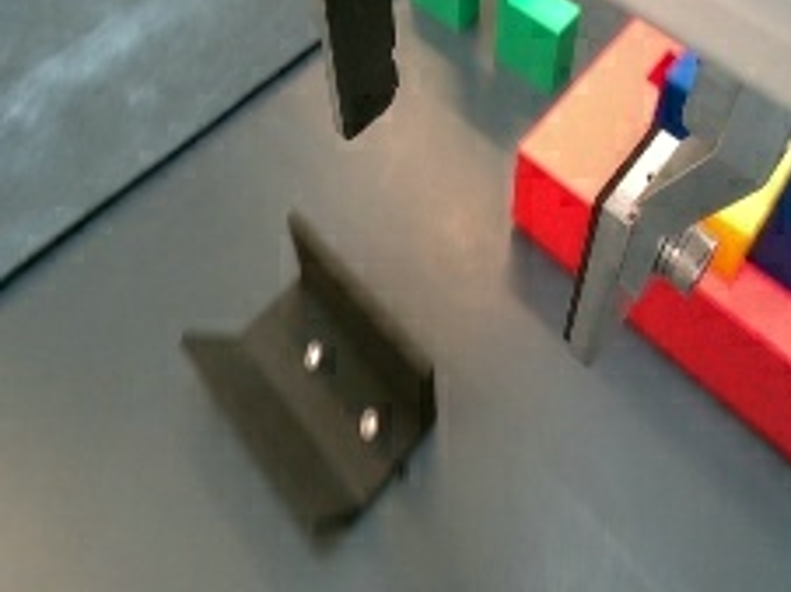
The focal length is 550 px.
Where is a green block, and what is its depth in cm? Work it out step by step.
Position in the image: (537, 26)
Edges: (499, 29), (572, 42)
Size in the image = sqrt((572 - 499)**2 + (42 - 29)**2) = 74 px
True size ~ 6.0 cm
Distance = focal length * true size / size in the image = 550 * 6.0 / 74 = 44.6 cm
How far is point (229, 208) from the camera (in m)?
0.398
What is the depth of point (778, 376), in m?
0.281
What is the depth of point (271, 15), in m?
0.454
